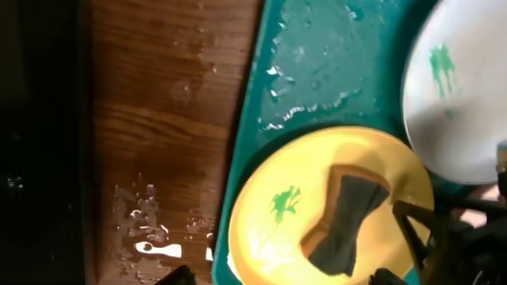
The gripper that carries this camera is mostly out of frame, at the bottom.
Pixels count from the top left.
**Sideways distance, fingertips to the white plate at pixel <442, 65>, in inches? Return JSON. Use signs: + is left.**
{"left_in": -5.1}

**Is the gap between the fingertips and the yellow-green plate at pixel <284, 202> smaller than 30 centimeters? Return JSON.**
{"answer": true}

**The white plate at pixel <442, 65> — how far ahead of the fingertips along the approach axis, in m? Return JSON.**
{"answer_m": 0.191}

